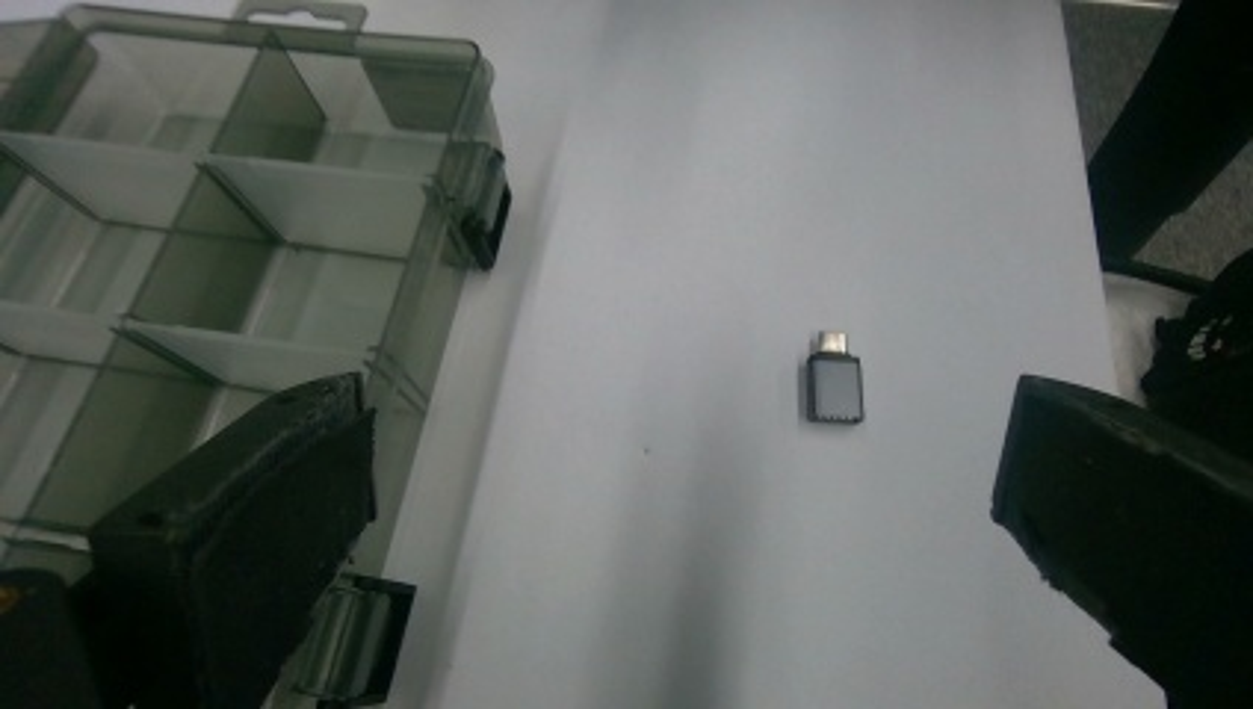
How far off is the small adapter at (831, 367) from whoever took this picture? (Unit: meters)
0.179 m
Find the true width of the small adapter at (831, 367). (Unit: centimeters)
1.5 cm
